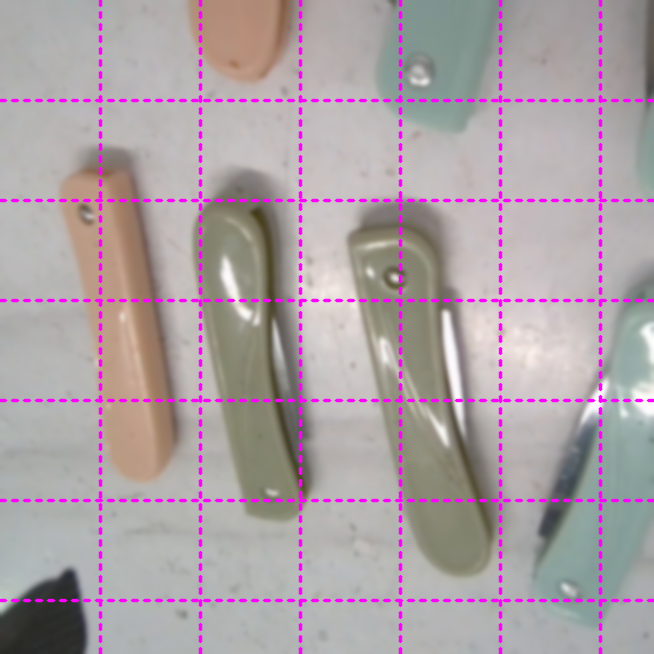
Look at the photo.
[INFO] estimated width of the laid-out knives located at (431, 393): 1.9 cm
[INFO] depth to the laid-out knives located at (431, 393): 16.3 cm
